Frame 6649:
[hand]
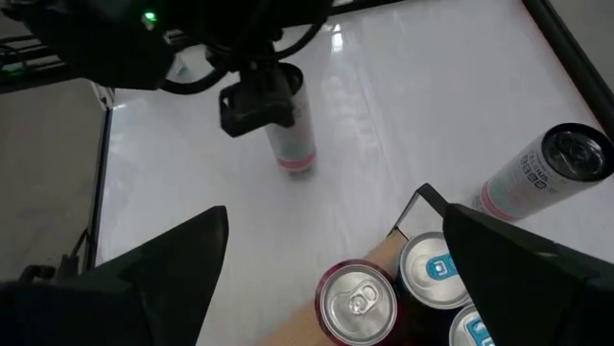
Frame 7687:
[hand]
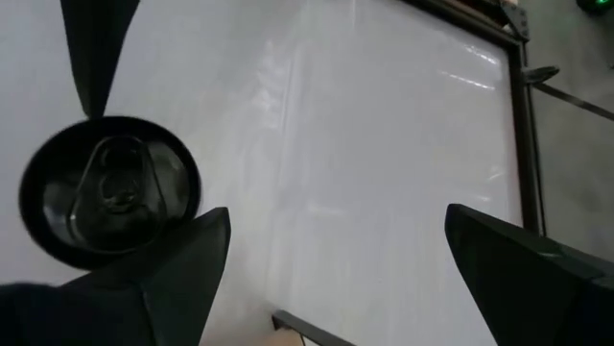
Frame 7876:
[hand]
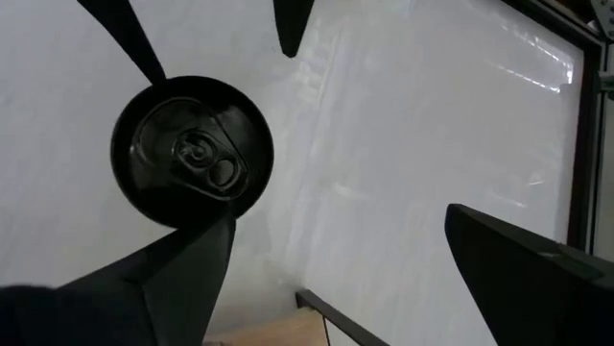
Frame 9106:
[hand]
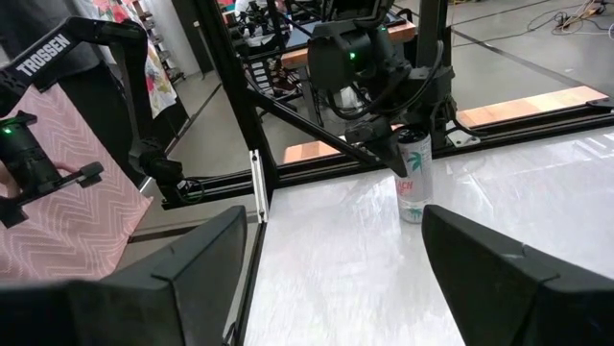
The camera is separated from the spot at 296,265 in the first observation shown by 40 cm.
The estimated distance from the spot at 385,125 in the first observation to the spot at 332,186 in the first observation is 12 cm.
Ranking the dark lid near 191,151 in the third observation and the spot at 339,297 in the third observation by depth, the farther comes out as the spot at 339,297 in the third observation.
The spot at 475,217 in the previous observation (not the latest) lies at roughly 10 cm from the camera.
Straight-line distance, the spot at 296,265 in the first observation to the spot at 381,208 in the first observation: 13 cm.
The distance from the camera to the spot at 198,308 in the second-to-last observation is 8 cm.
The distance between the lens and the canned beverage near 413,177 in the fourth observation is 47 cm.
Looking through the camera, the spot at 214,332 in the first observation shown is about 38 cm away.
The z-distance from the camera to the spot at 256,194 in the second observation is 29 cm.
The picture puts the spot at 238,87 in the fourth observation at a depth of 60 cm.
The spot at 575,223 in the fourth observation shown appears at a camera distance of 44 cm.
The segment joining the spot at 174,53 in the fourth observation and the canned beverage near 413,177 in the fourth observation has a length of 519 cm.
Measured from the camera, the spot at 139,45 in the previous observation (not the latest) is 12 cm away.
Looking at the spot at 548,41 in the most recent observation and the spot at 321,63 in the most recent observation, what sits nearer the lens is the spot at 321,63 in the most recent observation.
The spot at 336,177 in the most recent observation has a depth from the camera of 70 cm.
